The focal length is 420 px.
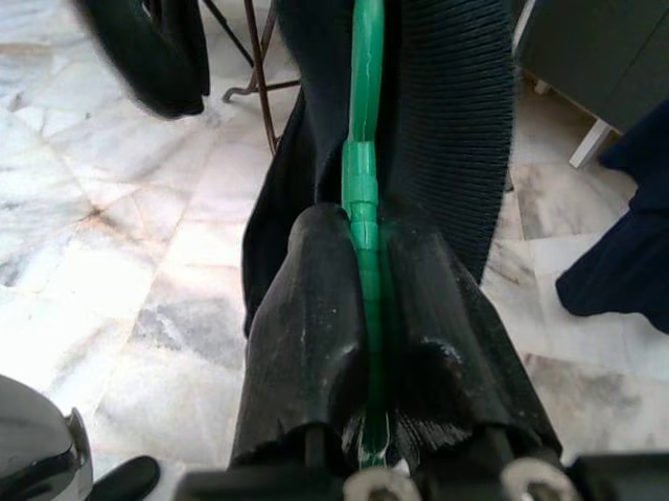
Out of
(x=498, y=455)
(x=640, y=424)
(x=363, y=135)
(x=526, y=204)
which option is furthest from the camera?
(x=526, y=204)

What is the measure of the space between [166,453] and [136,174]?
0.732 metres

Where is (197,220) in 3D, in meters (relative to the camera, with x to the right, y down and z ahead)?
(-0.336, -0.059, 1.047)

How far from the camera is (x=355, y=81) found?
3.13 inches

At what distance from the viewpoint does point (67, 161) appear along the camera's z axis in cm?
114.3

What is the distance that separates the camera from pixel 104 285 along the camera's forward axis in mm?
907

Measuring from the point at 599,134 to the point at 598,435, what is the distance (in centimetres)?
85.3

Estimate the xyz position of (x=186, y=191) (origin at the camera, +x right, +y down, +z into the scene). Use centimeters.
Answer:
(-38.4, -14.0, 110.7)

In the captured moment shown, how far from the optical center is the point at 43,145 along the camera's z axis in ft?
3.855

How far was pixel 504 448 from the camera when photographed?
0.206ft

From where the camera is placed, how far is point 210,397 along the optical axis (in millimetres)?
773

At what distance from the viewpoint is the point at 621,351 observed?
0.909 meters

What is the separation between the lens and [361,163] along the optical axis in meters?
0.084

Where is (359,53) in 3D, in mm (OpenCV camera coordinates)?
(5, -35, 76)

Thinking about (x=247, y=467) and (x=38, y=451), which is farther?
(x=38, y=451)

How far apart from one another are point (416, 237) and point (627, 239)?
79.5 cm

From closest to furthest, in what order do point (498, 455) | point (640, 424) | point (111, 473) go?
point (498, 455), point (111, 473), point (640, 424)

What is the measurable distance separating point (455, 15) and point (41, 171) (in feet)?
4.292

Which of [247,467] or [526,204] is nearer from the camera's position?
[247,467]

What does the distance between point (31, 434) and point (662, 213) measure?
0.808 m

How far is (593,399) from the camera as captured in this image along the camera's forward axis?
837 mm

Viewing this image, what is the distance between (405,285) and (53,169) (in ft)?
4.305

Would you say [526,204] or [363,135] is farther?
[526,204]
